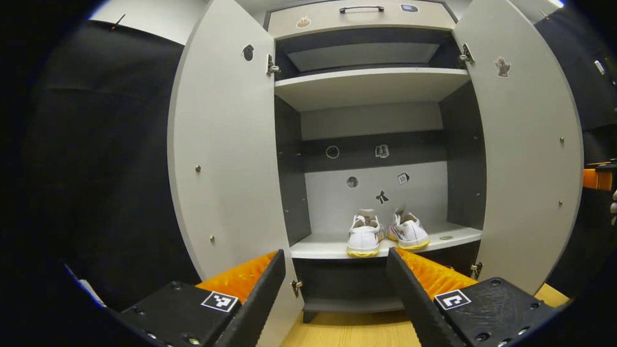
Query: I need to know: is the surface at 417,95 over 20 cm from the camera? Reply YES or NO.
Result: YES
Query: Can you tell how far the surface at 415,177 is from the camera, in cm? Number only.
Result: 61.0
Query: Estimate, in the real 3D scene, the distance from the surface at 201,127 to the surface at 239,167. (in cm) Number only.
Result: 10.2
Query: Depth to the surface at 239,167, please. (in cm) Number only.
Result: 31.2
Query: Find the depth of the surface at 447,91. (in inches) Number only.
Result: 17.5
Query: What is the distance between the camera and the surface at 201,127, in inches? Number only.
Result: 9.0
